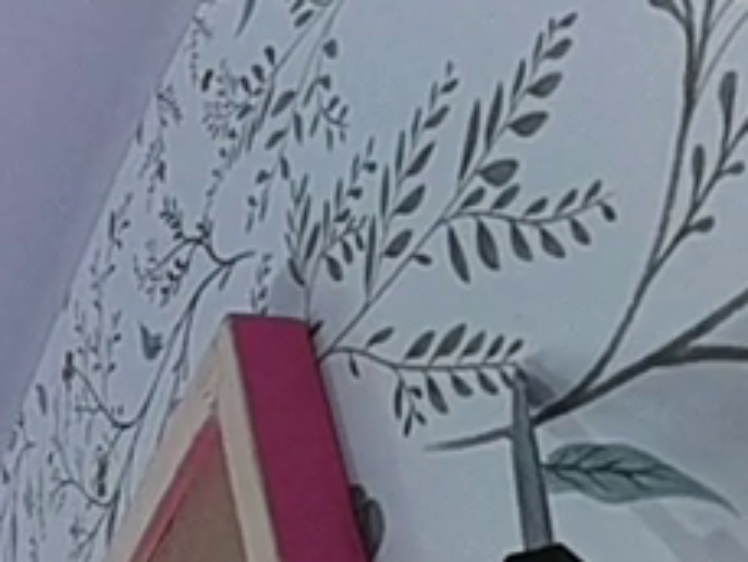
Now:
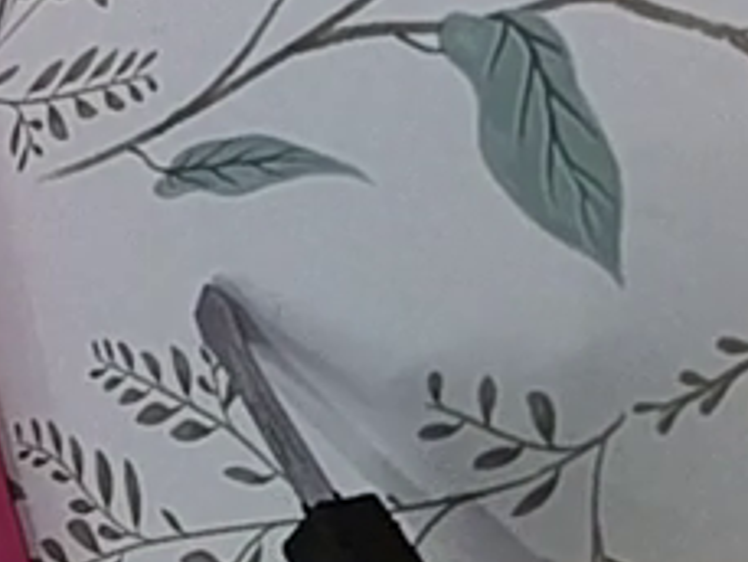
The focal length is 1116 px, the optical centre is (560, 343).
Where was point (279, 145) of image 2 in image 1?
[647, 460]
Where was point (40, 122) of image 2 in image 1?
[420, 390]
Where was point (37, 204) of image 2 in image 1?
[425, 472]
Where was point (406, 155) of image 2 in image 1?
out of view
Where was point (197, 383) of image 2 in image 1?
out of view
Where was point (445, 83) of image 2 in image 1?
out of view
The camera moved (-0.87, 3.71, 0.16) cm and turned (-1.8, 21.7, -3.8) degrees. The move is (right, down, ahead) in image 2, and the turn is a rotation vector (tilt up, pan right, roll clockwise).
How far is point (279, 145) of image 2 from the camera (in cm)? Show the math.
Same point in image 1: (647, 460)
Lens distortion: too large to triangulate
Depth: about 14.7 cm
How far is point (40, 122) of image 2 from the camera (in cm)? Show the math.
Same point in image 1: (420, 390)
Lens distortion: too large to triangulate
Depth: about 17.8 cm
